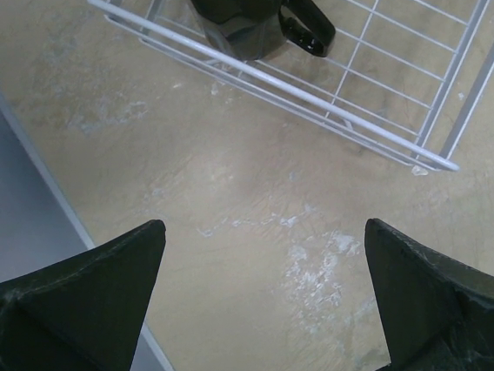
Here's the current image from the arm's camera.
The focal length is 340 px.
Is the black mug at (248, 2) a place that the rack at (406, 16) reaches by moving closer to the camera or farther from the camera? -> closer
Which horizontal direction in the frame leads the rack at (406, 16) to the black mug at (248, 2)? -> left
